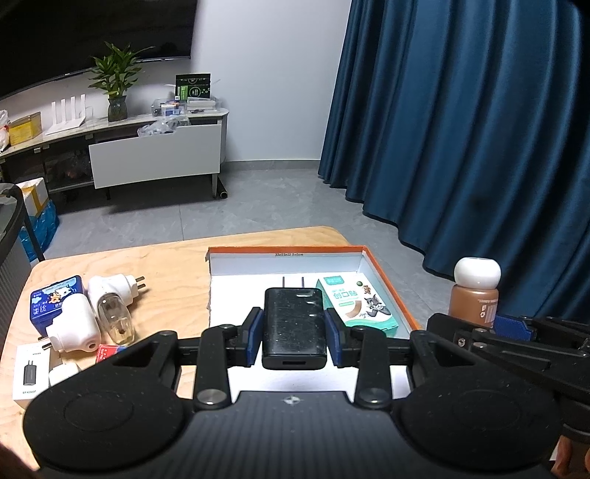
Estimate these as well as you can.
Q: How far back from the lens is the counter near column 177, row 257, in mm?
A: Depth: 404 millimetres.
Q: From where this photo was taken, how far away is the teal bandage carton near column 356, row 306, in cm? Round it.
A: Depth: 32 centimetres.
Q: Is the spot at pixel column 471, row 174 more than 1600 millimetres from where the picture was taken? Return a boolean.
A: false
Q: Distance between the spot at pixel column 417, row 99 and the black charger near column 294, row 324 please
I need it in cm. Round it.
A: It comes to 131 centimetres.
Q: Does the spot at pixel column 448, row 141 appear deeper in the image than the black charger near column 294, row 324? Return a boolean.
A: true
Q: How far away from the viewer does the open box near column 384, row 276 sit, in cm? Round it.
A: 36 centimetres from the camera.
